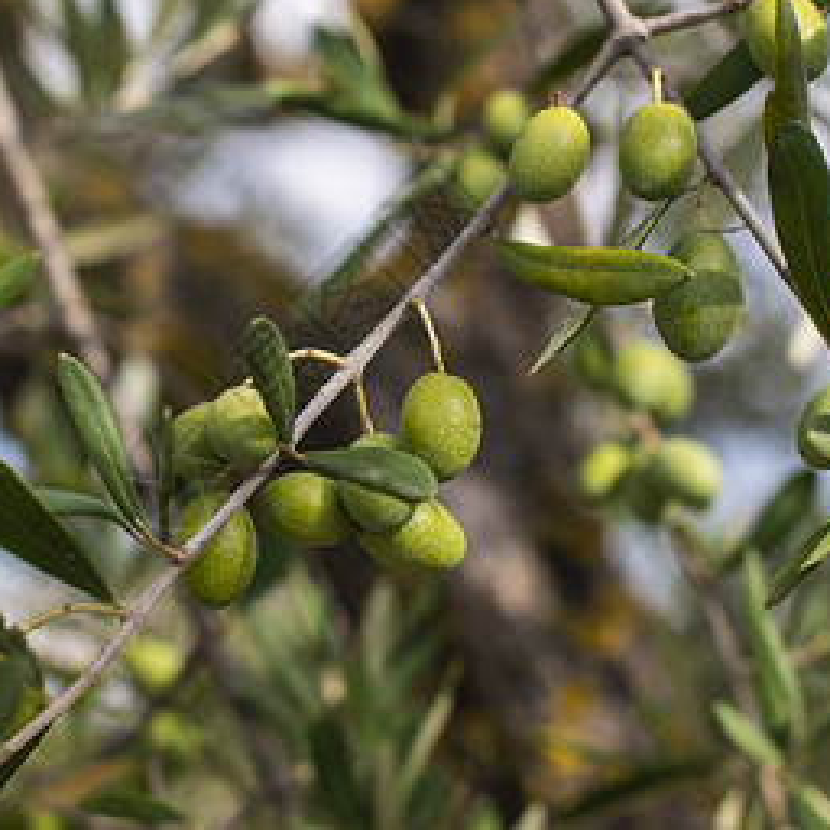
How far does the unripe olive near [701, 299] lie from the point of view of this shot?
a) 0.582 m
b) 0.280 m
b
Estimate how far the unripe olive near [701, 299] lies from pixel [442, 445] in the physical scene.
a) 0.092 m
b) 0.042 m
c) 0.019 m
b
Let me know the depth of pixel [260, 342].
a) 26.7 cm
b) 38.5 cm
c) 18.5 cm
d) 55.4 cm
a
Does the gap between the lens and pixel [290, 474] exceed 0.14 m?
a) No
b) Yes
b
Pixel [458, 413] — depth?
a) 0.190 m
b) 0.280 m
b
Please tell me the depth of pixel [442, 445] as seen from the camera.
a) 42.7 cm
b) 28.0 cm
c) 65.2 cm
b
